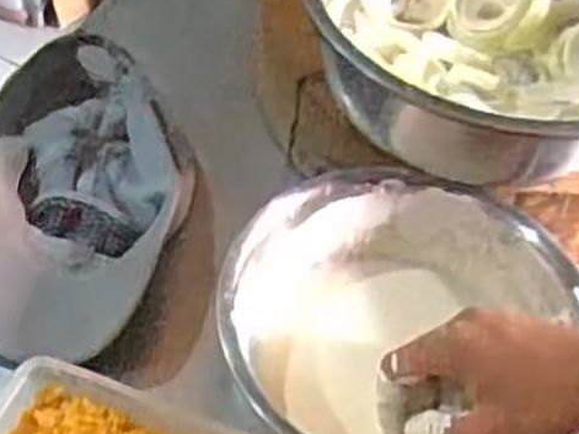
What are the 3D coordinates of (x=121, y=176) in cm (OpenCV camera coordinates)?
(-13.0, -3.1, 73.1)

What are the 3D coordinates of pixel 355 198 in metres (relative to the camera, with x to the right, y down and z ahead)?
(0.047, -0.013, 0.690)

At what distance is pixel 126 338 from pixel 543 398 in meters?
0.284

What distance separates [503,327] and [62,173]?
1.122 feet

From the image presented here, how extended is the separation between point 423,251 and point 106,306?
0.763 feet

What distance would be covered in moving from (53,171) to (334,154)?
0.213 metres

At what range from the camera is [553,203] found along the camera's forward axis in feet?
2.299

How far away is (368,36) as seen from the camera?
2.438 ft

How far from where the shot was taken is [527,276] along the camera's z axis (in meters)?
0.658

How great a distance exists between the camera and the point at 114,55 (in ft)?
2.490

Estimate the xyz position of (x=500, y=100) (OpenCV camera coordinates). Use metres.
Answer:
(0.154, -0.086, 0.723)

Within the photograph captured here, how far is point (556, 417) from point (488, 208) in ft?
0.600

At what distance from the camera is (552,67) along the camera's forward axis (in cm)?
76.9

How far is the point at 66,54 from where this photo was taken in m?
0.745

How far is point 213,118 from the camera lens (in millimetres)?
813

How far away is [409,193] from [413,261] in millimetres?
57

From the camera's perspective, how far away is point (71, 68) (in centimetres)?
74.4

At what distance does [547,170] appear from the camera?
0.672m
